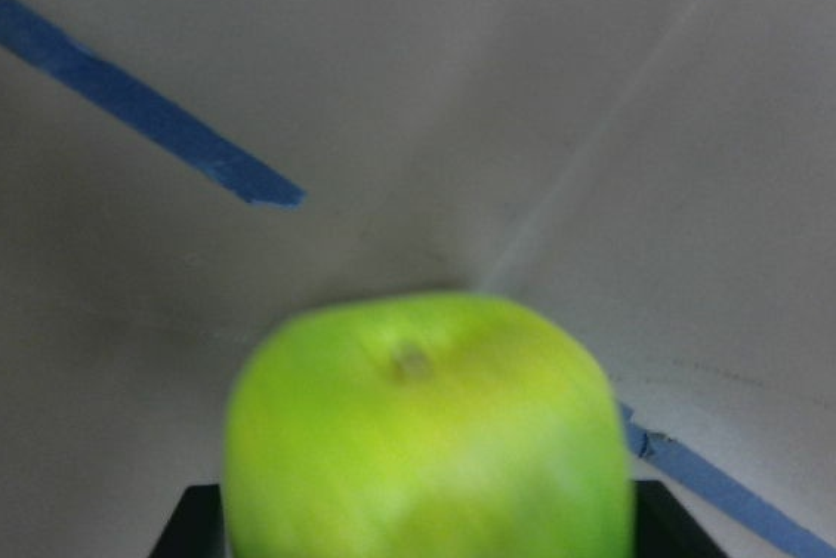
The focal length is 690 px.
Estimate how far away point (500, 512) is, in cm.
14.2
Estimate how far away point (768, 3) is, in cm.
16.9
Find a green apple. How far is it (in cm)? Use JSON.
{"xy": [428, 465], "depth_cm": 14.3}
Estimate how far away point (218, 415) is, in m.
0.176
